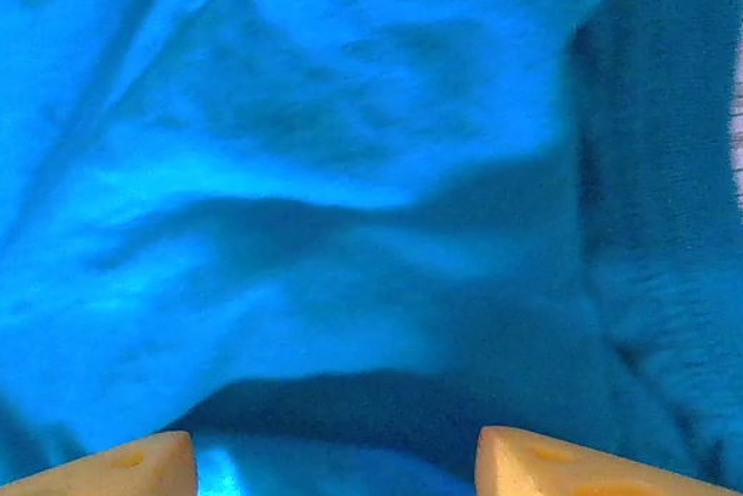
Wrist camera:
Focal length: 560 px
The cloth at 330,189 lies roughly 5.1 cm from the fingertips.
